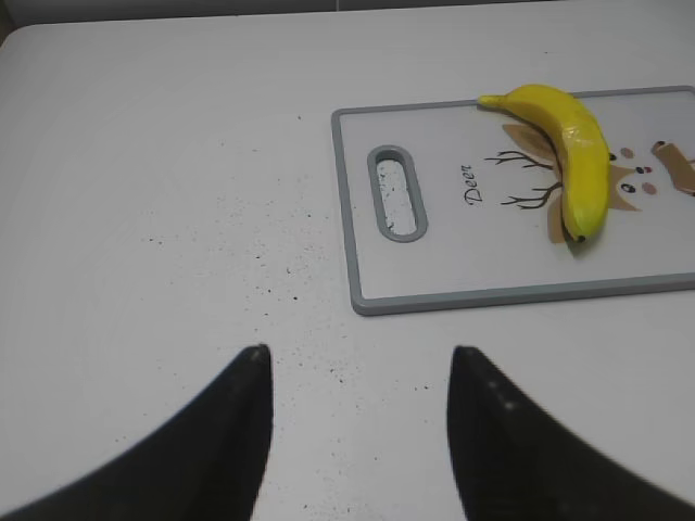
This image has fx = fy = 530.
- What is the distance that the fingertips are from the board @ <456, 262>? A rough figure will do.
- 293 mm
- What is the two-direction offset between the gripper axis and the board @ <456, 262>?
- right by 77 mm / down by 82 mm
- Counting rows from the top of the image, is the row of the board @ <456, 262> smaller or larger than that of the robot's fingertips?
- smaller
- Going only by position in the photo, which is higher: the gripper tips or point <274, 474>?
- the gripper tips
